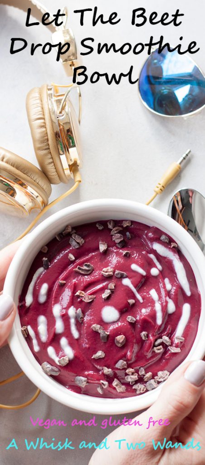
What is the direct line distance between the headphone audio jack at <169, 176> and the white coconut cream drizzle at <175, 265>? Answer in mm.
Answer: 97 mm
Find the depth of the headphone ear cushion at <43, 135>. Answer in mm.
Answer: 512 mm
Depth check: which is nearer the camera, the point at <96, 338> or the headphone audio jack at <169, 176>?
Answer: The point at <96, 338>
Please tell me the depth of the white coconut cream drizzle at <175, 265> as seen from the camera. Answer in mm.
Answer: 479 mm
The point at <96, 338> is how far from the headphone ear cushion at <43, 135>? Answer in mm.
Answer: 155 mm
Which is at a greater distance from the camera, the point at <109, 36> or the point at <183, 373>?
Answer: The point at <109, 36>
